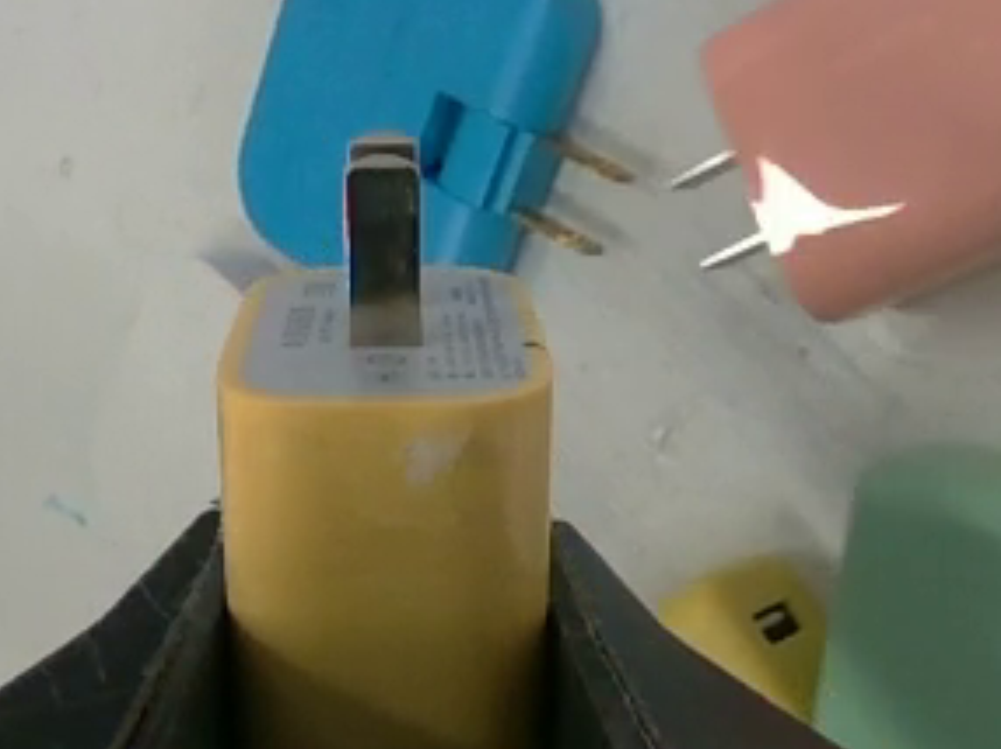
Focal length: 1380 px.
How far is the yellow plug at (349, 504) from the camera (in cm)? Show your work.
True span ≈ 2.7 cm
Opposite edges: (222, 504), (547, 504)
Apparent span = 547 − 222 = 325 px
Depth = focal length × true span ÷ apparent span = 1380 × 2.7 ÷ 325 = 11.5 cm
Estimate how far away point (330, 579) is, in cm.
11.1
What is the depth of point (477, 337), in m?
0.121
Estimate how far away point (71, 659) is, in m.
0.102
